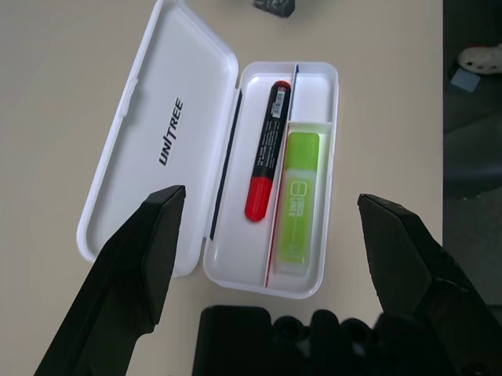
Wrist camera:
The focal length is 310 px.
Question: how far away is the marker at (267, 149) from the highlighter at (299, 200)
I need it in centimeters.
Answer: roughly 5.0 centimeters

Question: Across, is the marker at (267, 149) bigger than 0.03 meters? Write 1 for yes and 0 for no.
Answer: 0

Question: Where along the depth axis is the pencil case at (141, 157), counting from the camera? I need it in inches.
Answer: roughly 8.1 inches

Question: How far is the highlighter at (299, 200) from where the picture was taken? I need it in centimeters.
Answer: roughly 23.3 centimeters

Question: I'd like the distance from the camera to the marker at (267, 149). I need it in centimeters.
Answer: roughly 24.9 centimeters

